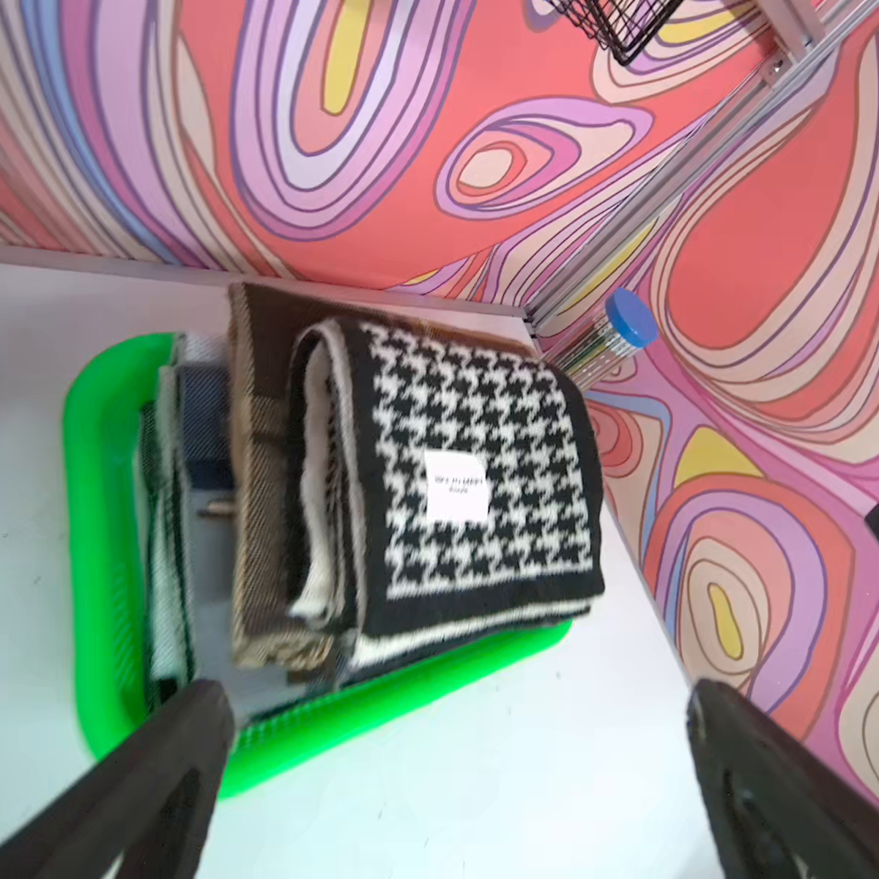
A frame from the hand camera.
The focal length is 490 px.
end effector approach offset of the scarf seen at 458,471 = 0.21 meters
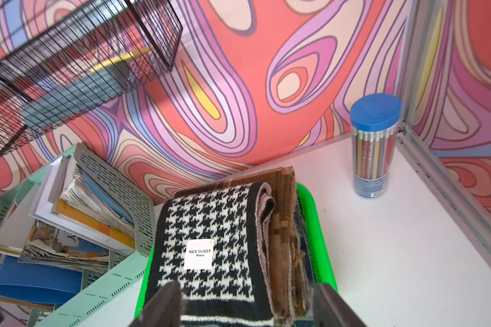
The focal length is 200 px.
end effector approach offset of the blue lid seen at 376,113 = 0.26 meters
